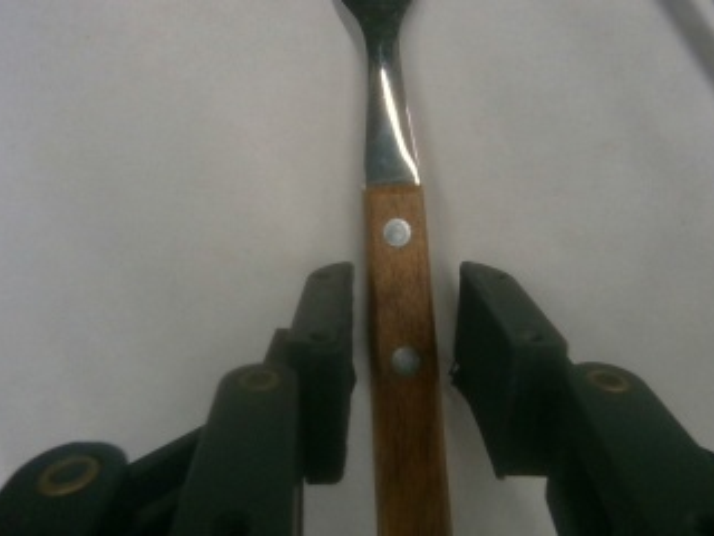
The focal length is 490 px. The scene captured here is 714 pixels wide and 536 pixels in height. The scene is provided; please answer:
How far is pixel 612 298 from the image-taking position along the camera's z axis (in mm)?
113

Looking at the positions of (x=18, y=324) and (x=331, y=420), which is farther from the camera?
(x=18, y=324)

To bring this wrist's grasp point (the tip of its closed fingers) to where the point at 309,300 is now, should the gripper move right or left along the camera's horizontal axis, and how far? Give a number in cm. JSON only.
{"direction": "left", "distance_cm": 1.8}

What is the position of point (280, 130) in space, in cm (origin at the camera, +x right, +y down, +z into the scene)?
(-1.9, -3.3, 11.9)

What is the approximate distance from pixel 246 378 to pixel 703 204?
11.3 centimetres

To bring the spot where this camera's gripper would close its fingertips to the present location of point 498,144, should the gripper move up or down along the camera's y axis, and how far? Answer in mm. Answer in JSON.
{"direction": "up", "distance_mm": 36}

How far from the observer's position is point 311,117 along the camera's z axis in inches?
4.67

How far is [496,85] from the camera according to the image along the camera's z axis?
118 millimetres

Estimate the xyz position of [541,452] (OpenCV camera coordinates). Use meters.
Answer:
(0.027, 0.027, 0.072)

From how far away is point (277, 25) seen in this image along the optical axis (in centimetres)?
12.1

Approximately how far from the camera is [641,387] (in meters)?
0.065

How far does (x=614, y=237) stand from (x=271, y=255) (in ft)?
0.269

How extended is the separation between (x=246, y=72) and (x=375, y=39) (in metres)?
0.033

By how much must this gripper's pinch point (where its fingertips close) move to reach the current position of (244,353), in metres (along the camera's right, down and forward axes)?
(-0.037, 0.014, 0.002)

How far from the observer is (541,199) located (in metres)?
0.115

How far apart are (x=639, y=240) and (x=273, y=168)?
8.9 cm

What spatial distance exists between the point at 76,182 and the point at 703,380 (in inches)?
6.17

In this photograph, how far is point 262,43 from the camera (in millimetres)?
120

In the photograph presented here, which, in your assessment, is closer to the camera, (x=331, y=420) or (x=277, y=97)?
(x=331, y=420)

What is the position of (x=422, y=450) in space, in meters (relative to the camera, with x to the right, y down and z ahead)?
(0.012, 0.032, 0.085)

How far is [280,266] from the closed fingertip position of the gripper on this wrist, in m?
0.030

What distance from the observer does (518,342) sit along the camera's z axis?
0.069 meters

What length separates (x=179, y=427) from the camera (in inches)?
4.47

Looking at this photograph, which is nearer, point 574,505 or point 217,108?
point 574,505

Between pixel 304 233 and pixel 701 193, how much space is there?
0.314ft
